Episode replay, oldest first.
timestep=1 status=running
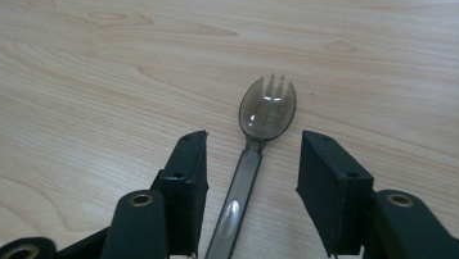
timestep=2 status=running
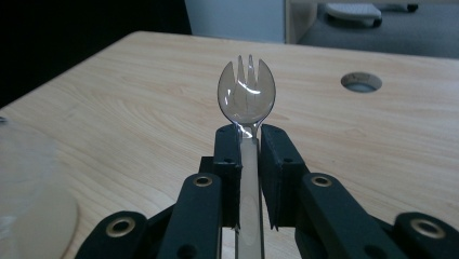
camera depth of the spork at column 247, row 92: 11 cm
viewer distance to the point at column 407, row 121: 25 cm
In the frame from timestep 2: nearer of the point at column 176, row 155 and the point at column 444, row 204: The point at column 444, row 204
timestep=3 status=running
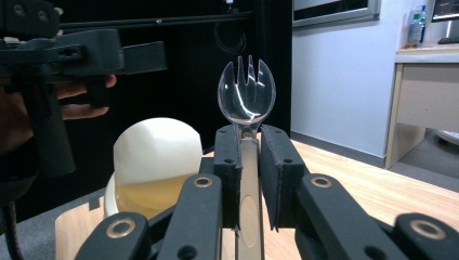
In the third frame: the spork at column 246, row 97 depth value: 12 cm
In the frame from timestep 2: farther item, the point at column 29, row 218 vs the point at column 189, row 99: The point at column 189, row 99
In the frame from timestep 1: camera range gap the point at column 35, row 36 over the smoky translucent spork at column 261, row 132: 7 cm
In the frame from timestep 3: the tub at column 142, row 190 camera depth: 24 cm
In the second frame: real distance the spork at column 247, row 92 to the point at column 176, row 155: 18 cm
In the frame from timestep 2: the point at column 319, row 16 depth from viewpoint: 181 cm
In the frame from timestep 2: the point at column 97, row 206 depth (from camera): 24 cm
